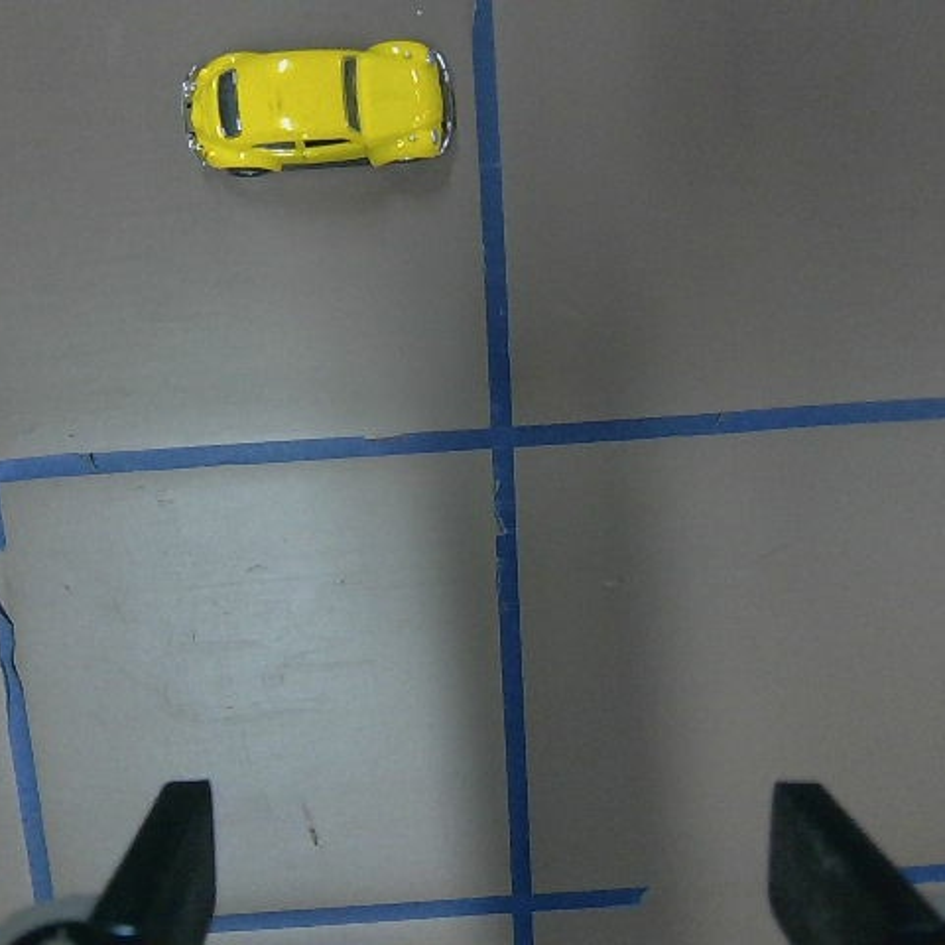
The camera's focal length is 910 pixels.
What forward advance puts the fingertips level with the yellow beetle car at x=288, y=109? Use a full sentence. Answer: The yellow beetle car at x=288, y=109 lies ahead of the gripper tips, along the gripper axis, by 237 millimetres.
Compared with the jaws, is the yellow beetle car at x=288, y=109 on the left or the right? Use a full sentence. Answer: With respect to the fingers, the yellow beetle car at x=288, y=109 is located on the left.
